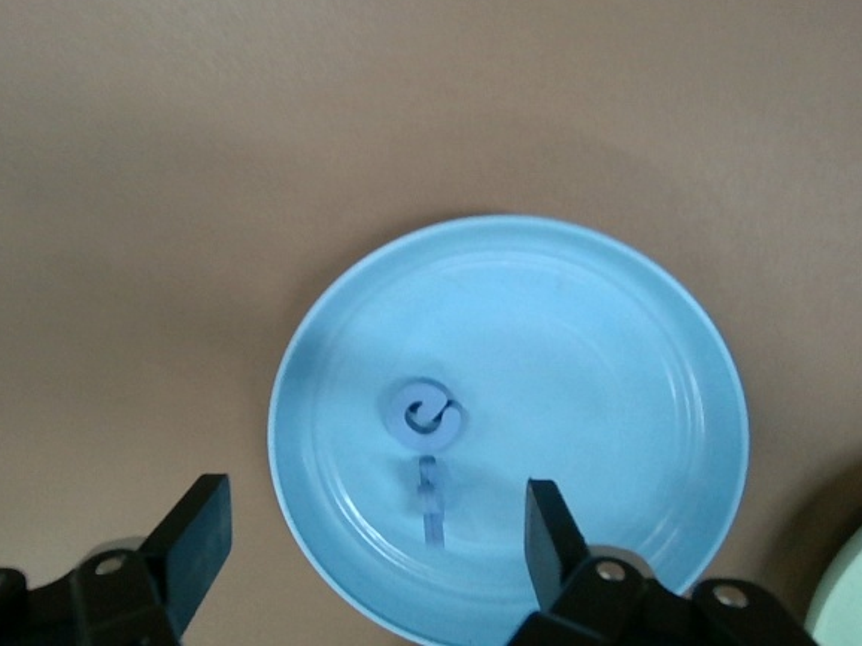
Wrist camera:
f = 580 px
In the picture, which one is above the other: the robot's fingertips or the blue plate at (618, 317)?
the blue plate at (618, 317)

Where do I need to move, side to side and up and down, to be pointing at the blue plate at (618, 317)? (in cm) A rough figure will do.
10cm right, 5cm up

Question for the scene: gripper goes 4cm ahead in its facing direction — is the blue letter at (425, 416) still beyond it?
yes

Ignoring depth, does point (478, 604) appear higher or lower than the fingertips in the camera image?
lower

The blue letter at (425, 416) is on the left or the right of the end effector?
right

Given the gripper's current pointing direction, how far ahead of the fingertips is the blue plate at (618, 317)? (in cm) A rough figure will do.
around 8cm

